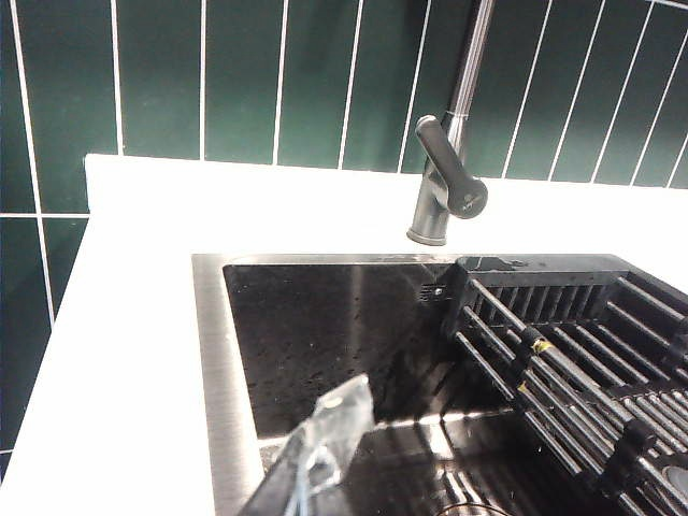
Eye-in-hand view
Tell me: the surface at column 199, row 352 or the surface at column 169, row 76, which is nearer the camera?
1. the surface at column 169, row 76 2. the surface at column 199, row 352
2
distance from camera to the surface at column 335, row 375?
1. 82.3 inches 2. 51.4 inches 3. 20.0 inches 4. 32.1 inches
3
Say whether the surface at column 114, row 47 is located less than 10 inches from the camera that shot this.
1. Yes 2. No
2
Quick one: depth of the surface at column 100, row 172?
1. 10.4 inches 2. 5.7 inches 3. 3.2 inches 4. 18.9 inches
4
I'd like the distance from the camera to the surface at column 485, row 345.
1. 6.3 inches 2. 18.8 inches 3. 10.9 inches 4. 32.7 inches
2
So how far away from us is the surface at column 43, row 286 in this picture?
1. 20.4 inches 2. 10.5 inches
1
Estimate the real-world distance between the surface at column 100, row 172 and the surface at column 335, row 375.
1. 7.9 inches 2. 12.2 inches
2
